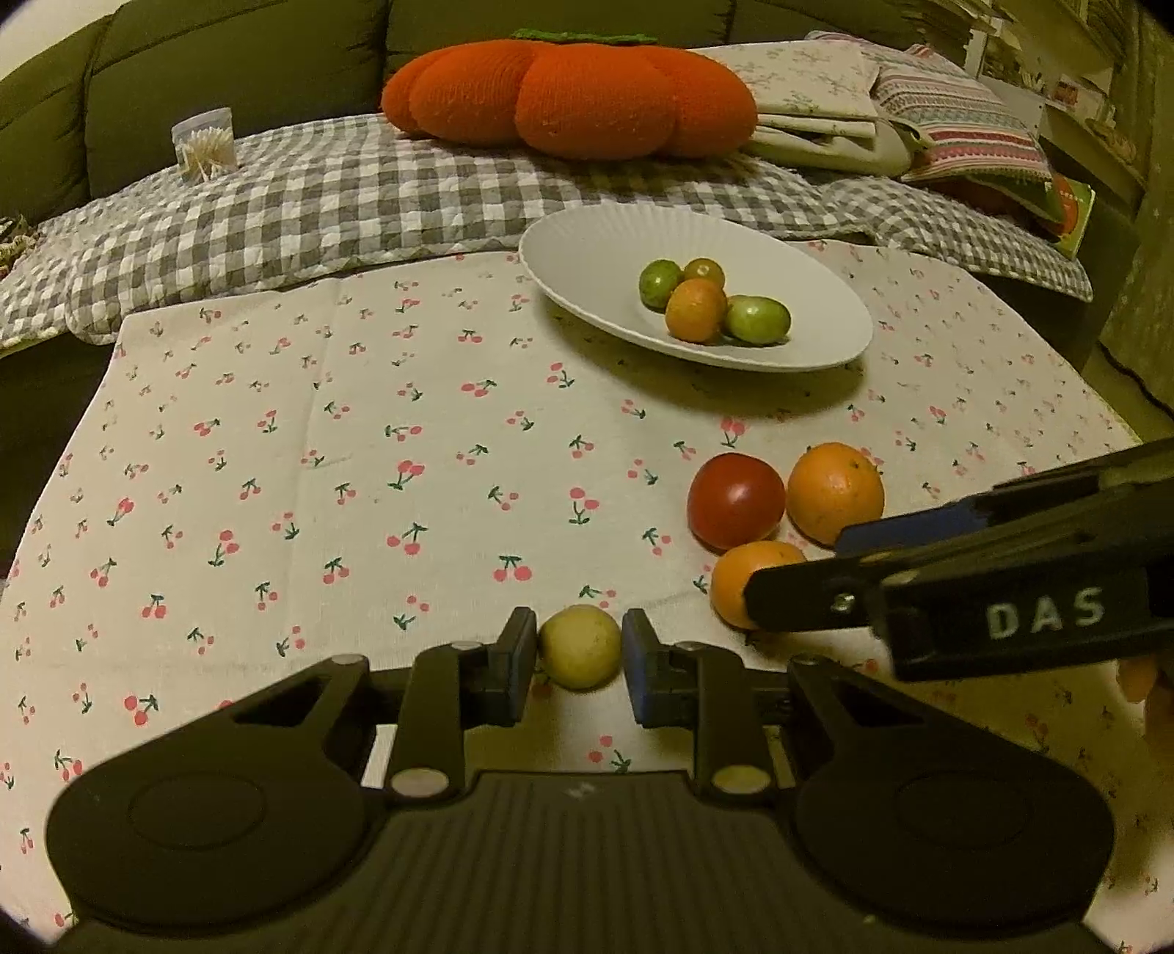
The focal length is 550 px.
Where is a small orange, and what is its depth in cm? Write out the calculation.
Position in the image: (734, 580)
Opposite edges: (721, 619), (775, 540)
Apparent size = √((775 - 721)² + (619 - 540)²) = 96 px
Physical size ≈ 3.2 cm
Depth = focal length × physical size / apparent size = 550 × 3.2 / 96 = 18.3 cm
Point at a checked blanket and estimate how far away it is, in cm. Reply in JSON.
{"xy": [294, 213], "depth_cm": 33.1}
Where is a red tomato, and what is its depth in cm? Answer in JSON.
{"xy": [736, 500], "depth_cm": 19.2}
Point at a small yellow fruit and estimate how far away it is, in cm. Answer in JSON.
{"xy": [580, 646], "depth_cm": 15.6}
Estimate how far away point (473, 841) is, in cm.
5.0
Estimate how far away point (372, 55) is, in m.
0.615
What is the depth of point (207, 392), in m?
0.261
